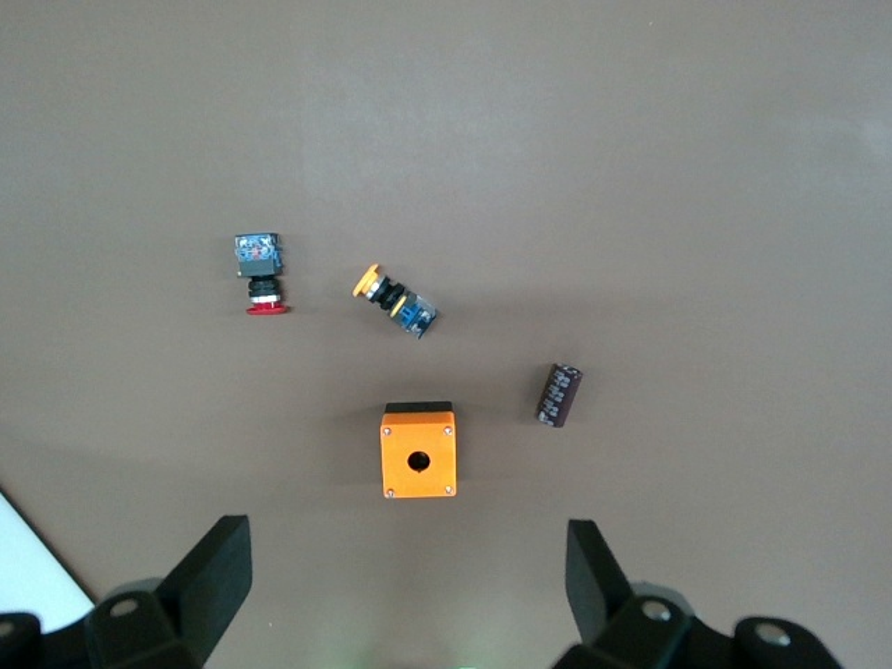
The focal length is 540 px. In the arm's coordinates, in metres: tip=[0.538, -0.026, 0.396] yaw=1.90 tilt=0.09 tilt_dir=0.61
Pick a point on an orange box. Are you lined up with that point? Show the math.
Orange box: at (420, 467)
Where the gripper would land: (424, 321)
Offset right in the picture ~ -0.007 m
Offset up in the picture ~ -0.144 m
Picture right, in the arm's axes = (cos(yaw), sin(yaw)) = (cos(1.90), sin(1.90)) = (-0.323, 0.946)
Picture up, in the arm's axes = (-sin(yaw), cos(yaw)) = (-0.946, -0.323)
Move = offset right * picture right + offset up * picture up = -0.007 * (-0.323, 0.946) + (-0.144) * (-0.946, -0.323) = (0.138, 0.040) m
Goal = tip + move = (0.538, -0.026) + (0.138, 0.040) = (0.676, 0.014) m
Length of the move = sqrt(0.138**2 + 0.040**2) = 0.144 m
Lined up (within 0.02 m)? 0.144 >= 0.02, so no
